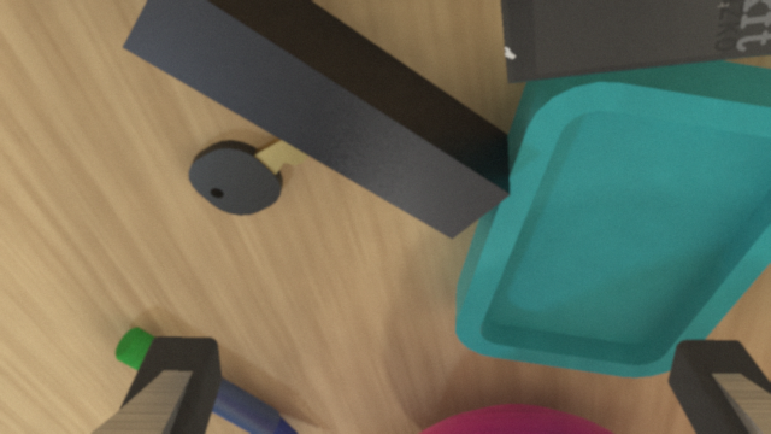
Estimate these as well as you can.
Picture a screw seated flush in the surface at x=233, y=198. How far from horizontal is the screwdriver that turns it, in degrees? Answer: 90
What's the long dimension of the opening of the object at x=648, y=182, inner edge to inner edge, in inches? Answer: 4
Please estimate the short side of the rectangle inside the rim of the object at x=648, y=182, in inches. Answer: 2
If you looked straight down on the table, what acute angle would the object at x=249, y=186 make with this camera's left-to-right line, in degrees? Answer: 36
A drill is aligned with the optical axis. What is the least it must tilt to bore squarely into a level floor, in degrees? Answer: 47
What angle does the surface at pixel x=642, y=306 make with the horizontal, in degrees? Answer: 0
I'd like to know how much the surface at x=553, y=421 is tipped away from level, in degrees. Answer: 47
